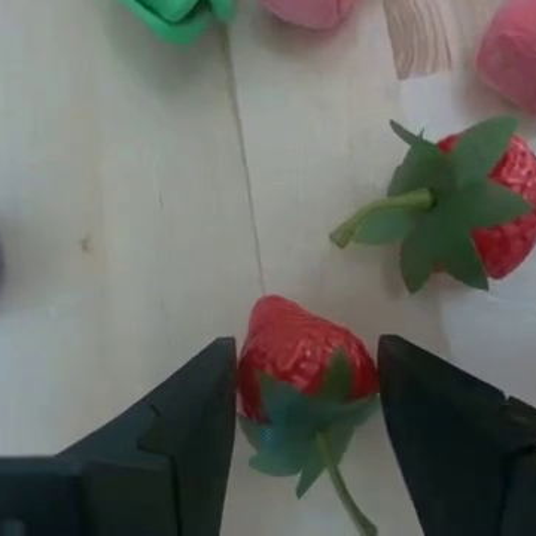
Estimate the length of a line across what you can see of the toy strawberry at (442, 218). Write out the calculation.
Real span ≈ 3.9 cm
Edges: (404, 280), (506, 117)
Apparent span = sqrt((506 - 404)^2 + (280 - 117)^2) = 192 px
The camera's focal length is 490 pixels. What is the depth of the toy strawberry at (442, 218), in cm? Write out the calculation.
Depth = focal length * real span / apparent span = 490 * 3.9 / 192 = 10.0 cm
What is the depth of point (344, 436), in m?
0.103
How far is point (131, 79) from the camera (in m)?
0.142
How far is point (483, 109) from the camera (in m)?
0.124
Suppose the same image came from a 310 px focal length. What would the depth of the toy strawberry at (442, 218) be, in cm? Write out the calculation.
Depth = focal length * real span / apparent span = 310 * 3.9 / 192 = 6.3 cm
